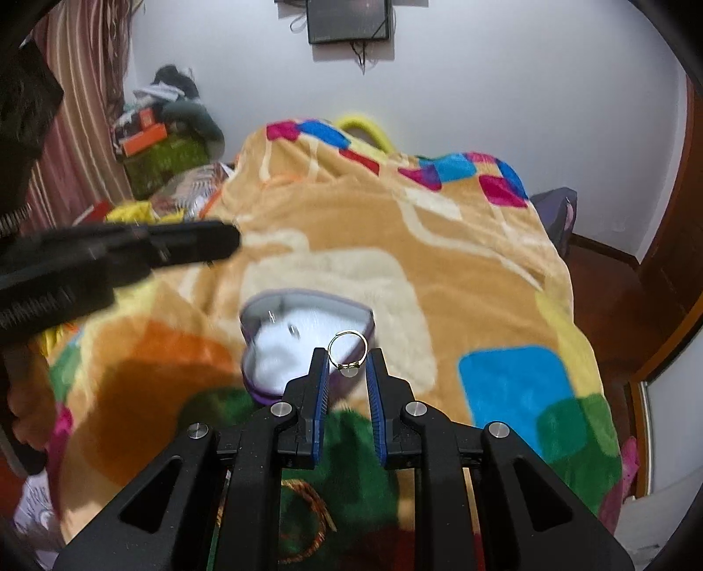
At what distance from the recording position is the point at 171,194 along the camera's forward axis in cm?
97.0

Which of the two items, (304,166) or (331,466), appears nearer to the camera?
(331,466)

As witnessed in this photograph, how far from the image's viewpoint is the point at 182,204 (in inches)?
34.50

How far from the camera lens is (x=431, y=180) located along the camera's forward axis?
2.051ft

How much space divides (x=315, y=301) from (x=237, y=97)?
168.7 centimetres

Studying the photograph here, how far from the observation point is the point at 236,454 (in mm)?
58

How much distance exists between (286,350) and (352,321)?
5.3cm

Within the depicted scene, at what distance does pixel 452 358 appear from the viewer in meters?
0.19

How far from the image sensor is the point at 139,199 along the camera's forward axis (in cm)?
141.6

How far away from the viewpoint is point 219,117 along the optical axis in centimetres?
137.2

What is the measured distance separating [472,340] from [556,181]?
5.028 feet

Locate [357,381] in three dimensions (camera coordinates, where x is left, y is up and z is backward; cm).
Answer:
(-1.1, -6.4, -18.3)

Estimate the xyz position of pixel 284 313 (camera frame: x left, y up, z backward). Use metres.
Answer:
(0.047, -0.019, -0.216)

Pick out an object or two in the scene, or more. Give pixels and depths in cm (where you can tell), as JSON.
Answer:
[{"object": "twisted bangle", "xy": [307, 509]}, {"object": "gold ring", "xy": [346, 348]}, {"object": "heart-shaped box", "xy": [307, 338], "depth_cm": 19.7}]

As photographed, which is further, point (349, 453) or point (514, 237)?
point (514, 237)

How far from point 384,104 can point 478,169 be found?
86.4cm

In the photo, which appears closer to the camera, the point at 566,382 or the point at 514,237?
the point at 566,382

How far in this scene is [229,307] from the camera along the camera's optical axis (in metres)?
0.25
